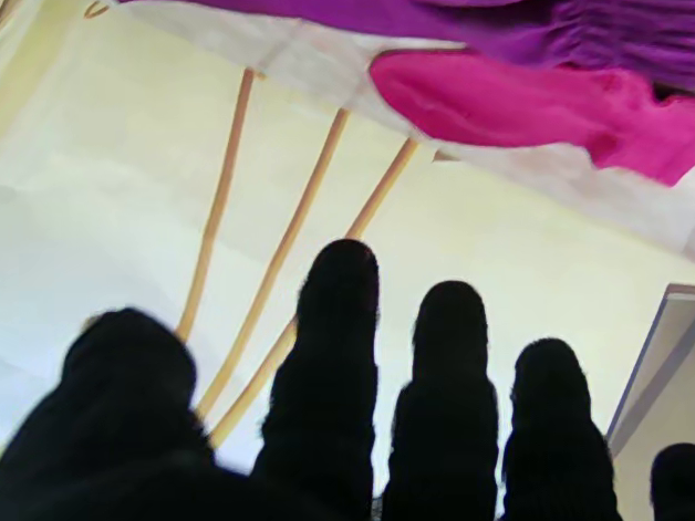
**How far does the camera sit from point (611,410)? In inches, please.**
I'd say 16.8 inches.

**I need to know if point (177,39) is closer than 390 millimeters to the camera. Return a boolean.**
False

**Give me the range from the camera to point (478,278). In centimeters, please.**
Looks like 46.9 centimeters.

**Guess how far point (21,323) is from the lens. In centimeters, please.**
Somewhere near 54.2 centimeters.

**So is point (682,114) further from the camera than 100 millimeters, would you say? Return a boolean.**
True

